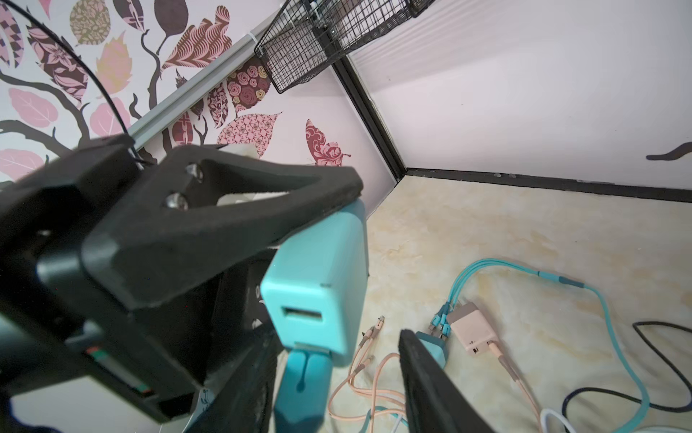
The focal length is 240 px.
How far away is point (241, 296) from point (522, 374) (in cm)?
31.6

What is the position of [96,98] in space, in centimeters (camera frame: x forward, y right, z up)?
(40.5, -40.1, 16.8)

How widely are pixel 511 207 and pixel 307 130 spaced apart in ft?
1.447

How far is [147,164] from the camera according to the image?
0.096m

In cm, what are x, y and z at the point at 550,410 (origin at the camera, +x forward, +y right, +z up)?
(23.3, 20.6, -18.4)

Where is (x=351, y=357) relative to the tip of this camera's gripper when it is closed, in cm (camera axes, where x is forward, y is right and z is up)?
(-1.6, 0.6, 0.5)

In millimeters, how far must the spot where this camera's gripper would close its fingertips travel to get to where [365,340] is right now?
345

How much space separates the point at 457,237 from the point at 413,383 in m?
0.400

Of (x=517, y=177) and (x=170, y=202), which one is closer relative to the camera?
(x=170, y=202)

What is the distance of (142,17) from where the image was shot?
415mm

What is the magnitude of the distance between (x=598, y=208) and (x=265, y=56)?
1.972 ft

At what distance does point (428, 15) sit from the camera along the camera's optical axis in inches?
15.49

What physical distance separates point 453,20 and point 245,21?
38.9 centimetres

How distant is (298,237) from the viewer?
3.16 inches

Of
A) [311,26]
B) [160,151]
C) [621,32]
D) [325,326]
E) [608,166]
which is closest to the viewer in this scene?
[325,326]

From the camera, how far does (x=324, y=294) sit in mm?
65

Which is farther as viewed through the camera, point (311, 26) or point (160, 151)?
point (311, 26)

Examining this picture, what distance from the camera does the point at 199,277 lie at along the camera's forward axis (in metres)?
0.070

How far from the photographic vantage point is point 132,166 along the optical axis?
87 mm

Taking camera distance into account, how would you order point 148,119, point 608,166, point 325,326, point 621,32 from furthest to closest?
point 148,119
point 608,166
point 621,32
point 325,326

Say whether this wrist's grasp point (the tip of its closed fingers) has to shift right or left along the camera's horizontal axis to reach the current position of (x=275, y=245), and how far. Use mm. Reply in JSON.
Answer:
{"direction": "left", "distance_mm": 19}

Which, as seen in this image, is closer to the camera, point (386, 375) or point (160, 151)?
point (386, 375)

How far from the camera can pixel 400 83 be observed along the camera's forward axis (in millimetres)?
525

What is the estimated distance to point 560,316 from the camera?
0.911ft

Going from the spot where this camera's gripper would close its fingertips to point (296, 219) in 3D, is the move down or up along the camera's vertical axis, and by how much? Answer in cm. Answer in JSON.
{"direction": "up", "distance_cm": 4.6}

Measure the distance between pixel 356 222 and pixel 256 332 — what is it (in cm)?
6.3

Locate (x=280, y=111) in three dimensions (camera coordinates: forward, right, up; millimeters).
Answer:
(550, -126, 200)
